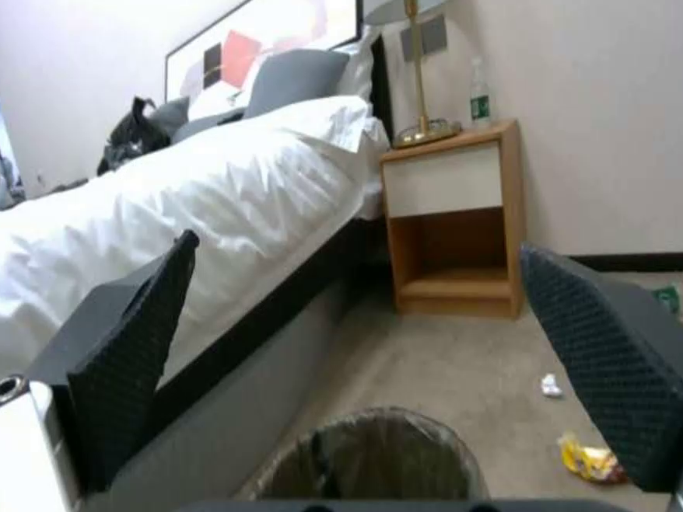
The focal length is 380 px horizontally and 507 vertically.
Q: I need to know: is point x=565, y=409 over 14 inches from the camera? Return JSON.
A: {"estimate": true}
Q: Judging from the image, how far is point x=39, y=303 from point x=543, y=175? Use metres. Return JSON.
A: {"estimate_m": 1.397}
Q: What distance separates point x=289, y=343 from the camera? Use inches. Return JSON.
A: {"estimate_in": 39.7}
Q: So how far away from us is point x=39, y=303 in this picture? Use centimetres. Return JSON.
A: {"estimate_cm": 50.8}
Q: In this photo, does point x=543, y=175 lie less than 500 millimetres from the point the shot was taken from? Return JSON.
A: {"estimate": false}
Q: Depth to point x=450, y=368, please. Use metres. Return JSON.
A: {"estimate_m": 1.035}
